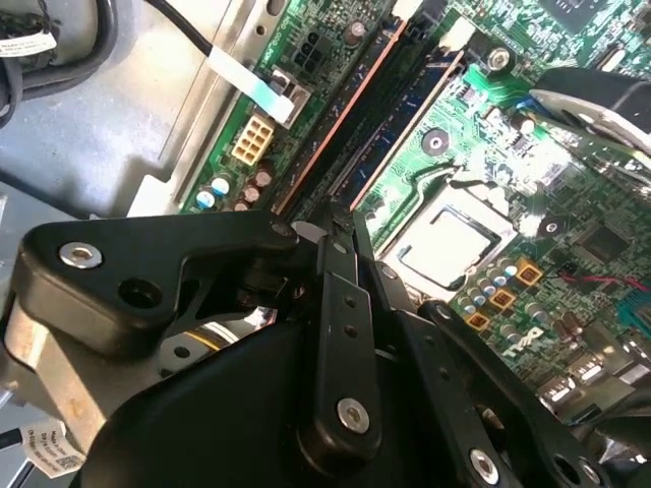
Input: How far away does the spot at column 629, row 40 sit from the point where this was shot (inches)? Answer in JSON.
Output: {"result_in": 6.1}
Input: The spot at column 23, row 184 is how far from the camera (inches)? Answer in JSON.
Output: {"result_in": 7.9}
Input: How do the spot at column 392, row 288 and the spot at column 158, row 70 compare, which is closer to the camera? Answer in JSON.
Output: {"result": "spot at column 392, row 288"}
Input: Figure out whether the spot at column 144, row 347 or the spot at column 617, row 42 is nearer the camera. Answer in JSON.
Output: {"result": "spot at column 144, row 347"}
